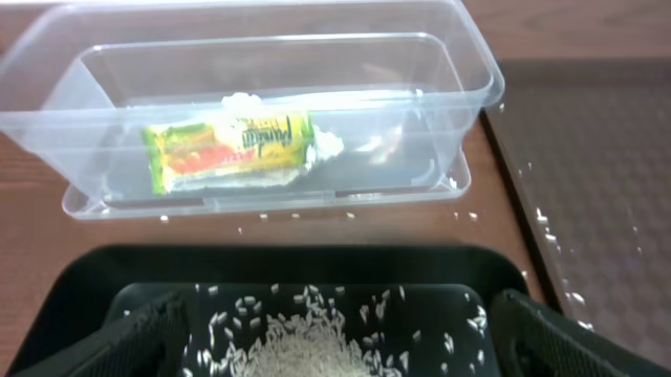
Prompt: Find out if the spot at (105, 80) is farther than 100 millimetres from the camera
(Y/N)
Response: Y

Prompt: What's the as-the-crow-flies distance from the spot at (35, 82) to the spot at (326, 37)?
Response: approximately 218 millimetres

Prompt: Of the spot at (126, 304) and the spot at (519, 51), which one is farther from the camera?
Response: the spot at (519, 51)

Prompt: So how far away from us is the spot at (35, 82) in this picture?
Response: approximately 236 millimetres

